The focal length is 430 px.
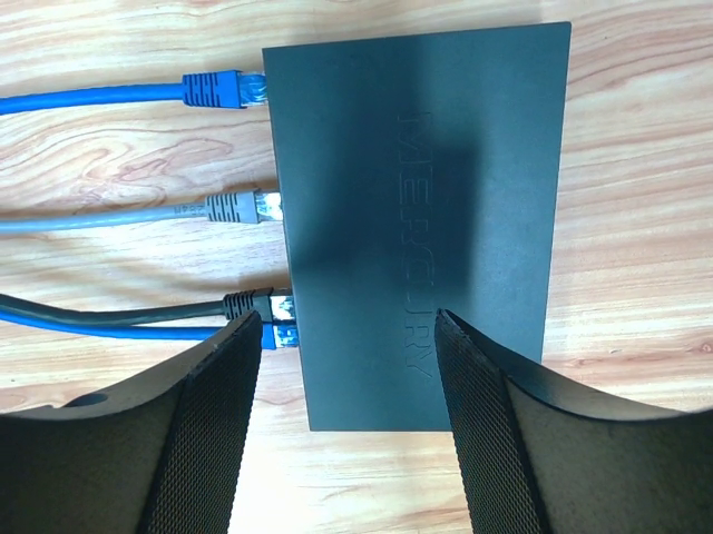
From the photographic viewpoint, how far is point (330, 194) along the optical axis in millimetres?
157

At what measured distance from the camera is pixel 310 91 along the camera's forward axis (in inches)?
5.69

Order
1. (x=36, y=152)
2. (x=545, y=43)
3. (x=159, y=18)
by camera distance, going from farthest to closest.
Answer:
(x=36, y=152), (x=159, y=18), (x=545, y=43)

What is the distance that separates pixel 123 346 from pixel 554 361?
0.213 metres

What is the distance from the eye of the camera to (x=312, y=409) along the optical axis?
0.192 meters

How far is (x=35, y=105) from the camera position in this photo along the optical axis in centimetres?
16.2

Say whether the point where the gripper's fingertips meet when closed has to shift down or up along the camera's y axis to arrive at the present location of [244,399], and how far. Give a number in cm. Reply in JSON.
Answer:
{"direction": "down", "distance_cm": 1.9}

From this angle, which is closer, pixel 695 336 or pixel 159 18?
pixel 159 18

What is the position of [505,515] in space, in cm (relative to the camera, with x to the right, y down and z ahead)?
(3.1, 5.1, 8.6)

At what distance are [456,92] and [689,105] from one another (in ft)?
0.306

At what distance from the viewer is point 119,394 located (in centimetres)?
7.8

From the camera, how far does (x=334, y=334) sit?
0.177 m

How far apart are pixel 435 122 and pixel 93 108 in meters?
0.141

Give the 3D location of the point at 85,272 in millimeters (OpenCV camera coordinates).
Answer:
(-128, 3, 205)

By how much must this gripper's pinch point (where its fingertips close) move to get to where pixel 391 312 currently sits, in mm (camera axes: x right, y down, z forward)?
(17, -2, 23)

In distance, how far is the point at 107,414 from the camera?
62 millimetres

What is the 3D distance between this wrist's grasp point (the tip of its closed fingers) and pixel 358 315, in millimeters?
25

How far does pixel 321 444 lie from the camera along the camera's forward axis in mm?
230

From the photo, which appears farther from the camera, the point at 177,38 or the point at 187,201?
the point at 187,201

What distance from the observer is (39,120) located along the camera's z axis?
7.13 inches

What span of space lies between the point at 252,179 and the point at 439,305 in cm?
9.3

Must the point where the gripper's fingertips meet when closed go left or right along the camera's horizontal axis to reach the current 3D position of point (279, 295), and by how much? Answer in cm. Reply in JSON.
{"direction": "left", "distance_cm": 3.0}

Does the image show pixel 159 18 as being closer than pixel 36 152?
Yes

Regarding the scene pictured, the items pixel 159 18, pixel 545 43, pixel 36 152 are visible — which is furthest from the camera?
pixel 36 152

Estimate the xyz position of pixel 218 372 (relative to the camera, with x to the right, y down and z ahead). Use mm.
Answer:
(-31, 25, 102)

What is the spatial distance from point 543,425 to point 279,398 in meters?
0.174

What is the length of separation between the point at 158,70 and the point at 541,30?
0.464ft
